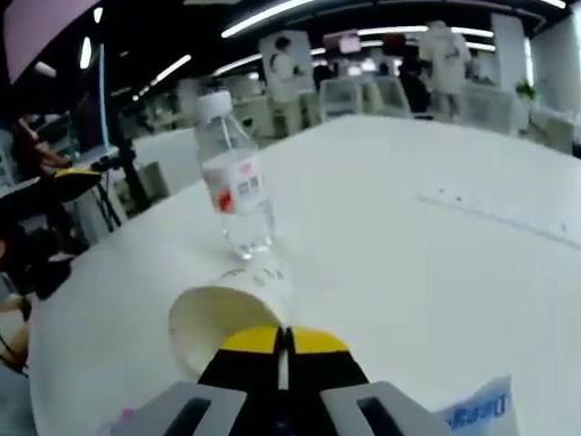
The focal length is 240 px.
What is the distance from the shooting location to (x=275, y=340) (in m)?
0.095

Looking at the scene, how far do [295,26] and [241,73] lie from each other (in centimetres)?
151.8

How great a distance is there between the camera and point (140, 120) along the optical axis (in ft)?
13.287

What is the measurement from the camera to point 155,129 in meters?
4.225

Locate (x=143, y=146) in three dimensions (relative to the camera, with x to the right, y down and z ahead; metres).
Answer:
(-1.100, -0.542, 1.522)

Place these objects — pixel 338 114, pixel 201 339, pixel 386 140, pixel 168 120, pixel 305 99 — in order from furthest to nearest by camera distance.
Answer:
pixel 168 120 → pixel 305 99 → pixel 338 114 → pixel 386 140 → pixel 201 339

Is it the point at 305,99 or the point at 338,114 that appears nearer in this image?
the point at 338,114

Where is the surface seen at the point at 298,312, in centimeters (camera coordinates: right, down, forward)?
(0.7, 8.1, 19.7)

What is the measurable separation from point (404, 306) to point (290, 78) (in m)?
3.278

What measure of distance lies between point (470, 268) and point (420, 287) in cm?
6.4

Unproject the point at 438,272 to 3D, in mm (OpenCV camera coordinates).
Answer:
(144, 52, 199)

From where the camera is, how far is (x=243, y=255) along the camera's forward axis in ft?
0.885

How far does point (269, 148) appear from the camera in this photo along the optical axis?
2.149 feet

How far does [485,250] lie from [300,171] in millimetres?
351

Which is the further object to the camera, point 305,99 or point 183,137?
point 305,99

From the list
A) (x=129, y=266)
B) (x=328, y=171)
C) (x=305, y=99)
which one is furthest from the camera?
(x=305, y=99)

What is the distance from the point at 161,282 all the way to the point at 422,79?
7.962 ft

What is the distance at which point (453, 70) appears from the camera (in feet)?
5.104

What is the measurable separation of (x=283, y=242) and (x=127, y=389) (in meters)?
0.234

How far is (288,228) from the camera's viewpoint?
0.307 m

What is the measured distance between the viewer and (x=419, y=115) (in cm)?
181.4

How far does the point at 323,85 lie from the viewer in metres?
2.358

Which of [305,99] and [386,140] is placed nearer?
[386,140]
